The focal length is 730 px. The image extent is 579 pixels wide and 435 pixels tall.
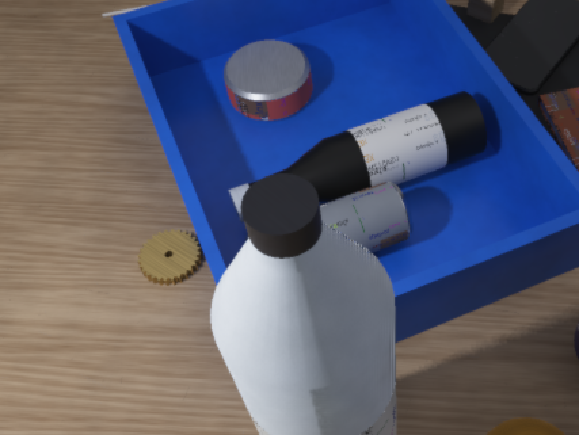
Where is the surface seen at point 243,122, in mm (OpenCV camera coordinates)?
(-44, -93, 746)

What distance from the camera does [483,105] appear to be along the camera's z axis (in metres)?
0.679

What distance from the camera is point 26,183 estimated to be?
2.412 ft

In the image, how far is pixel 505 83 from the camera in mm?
638

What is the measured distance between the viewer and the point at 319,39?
80.7 centimetres

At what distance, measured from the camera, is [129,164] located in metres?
0.735

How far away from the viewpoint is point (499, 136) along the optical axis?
0.666 m

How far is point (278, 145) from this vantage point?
72.2cm

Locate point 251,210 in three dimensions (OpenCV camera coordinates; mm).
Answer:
(-14, -2, 284)

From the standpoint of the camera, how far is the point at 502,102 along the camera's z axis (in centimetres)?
63.8

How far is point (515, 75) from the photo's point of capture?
73.6cm
